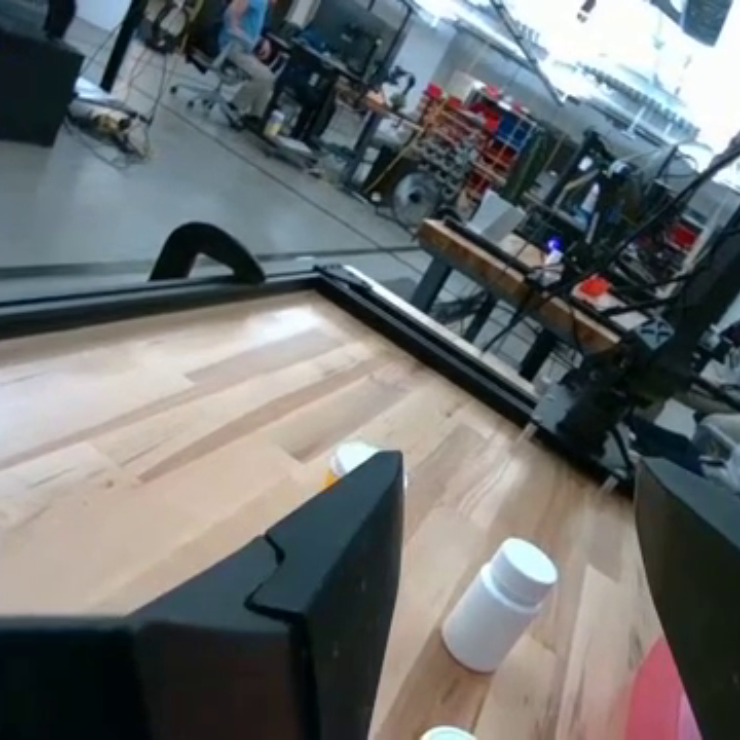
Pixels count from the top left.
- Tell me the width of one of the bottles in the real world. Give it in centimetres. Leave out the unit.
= 4.0
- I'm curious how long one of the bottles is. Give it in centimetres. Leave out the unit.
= 8.1
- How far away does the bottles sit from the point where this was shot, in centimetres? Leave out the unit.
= 36.5
